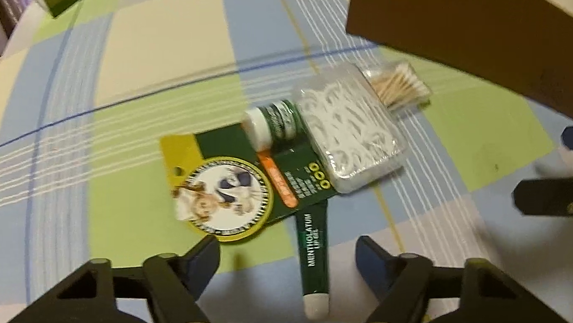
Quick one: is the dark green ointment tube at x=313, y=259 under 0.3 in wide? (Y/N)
N.
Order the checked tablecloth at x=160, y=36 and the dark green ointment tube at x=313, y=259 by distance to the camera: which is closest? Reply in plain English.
Weighing the checked tablecloth at x=160, y=36 against the dark green ointment tube at x=313, y=259 for camera distance, the nearer is the dark green ointment tube.
